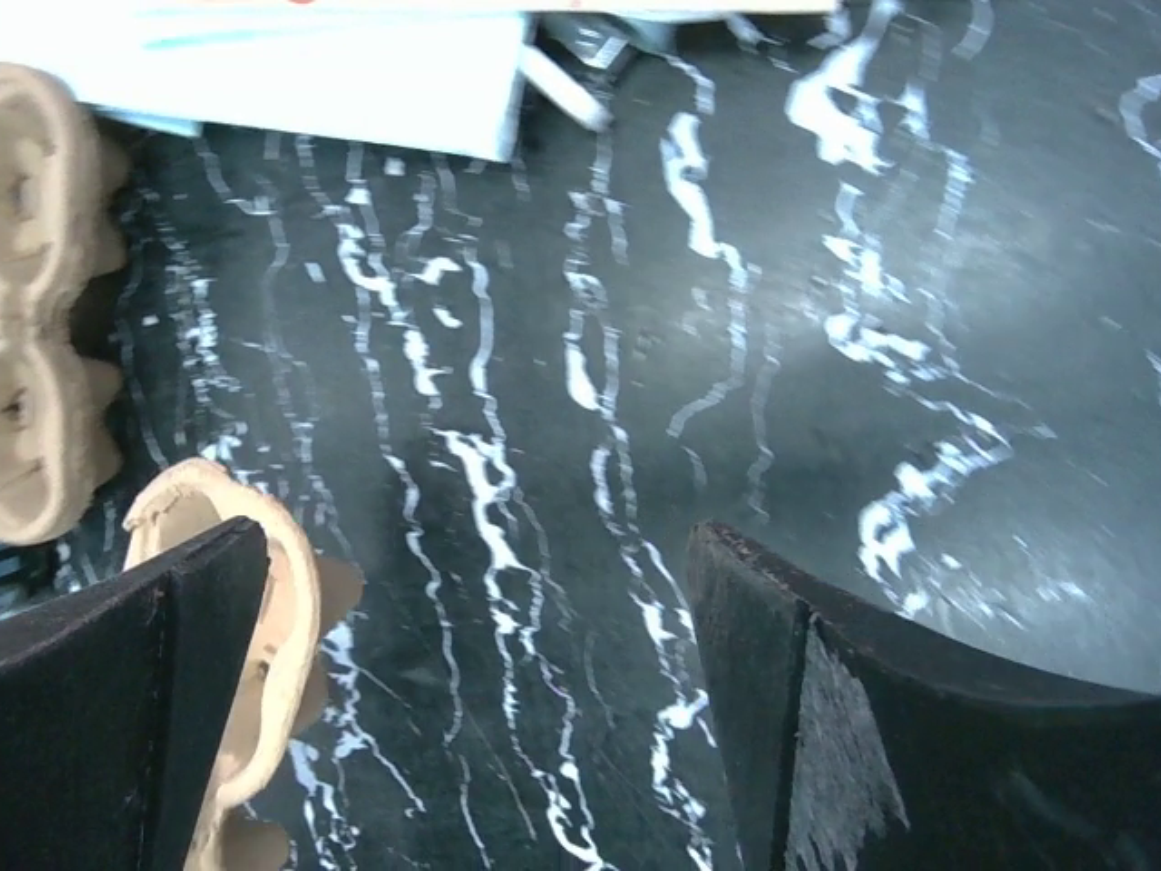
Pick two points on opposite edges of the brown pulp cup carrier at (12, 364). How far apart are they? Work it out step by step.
Physical size ≈ 21.2 cm
Edges: (12, 66), (12, 543)
Size in the image = 543 − 66 = 477 px
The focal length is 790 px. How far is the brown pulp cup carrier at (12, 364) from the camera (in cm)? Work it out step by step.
Distance from the camera = focal length × physical size ÷ size in the image = 790 × 21.2 ÷ 477 = 35.1 cm
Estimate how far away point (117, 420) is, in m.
0.411
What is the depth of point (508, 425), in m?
0.329
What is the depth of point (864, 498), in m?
0.281
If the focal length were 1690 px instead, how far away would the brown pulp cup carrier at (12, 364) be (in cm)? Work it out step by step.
Distance from the camera = focal length × physical size ÷ size in the image = 1690 × 21.2 ÷ 477 = 75.1 cm
